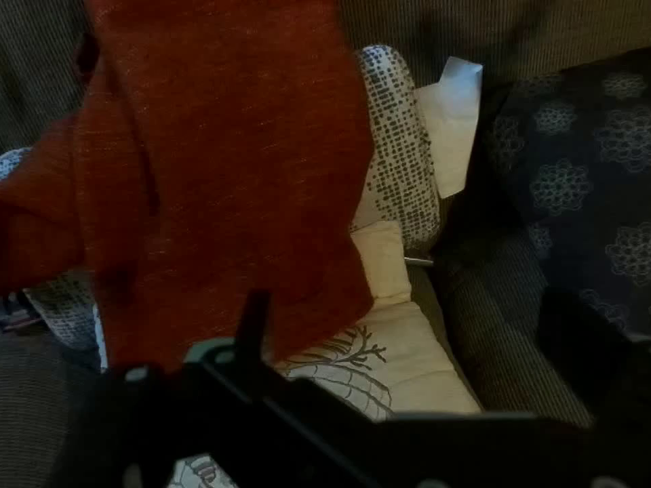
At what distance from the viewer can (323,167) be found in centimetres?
54.6

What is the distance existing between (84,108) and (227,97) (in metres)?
0.17

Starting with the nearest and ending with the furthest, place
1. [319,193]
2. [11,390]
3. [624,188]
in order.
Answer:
[319,193] < [624,188] < [11,390]

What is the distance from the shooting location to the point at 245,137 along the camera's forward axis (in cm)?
52.2

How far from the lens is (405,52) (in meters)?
0.70

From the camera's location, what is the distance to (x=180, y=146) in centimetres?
50.0

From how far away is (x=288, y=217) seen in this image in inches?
20.75

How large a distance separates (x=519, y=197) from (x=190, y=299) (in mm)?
469

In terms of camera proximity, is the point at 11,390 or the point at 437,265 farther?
the point at 437,265

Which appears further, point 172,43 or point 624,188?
point 624,188

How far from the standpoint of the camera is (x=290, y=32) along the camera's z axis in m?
0.55

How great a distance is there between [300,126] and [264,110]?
1.64 inches

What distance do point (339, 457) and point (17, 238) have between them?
1.960ft

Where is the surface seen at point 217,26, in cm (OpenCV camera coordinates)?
(-11.9, -24.0, 54.7)

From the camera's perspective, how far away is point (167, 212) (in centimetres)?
51.2

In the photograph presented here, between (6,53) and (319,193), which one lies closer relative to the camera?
(319,193)

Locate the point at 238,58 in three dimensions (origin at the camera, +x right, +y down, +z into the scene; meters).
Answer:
(-0.094, -0.199, 0.532)

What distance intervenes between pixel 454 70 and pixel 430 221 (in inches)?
8.99

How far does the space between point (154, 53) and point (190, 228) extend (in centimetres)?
18.9

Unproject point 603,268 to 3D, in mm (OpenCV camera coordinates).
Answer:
(338, 29, 613)

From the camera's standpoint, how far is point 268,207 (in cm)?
52.2

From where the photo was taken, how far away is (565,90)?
0.69m

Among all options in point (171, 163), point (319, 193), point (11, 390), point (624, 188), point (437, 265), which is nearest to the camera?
point (171, 163)
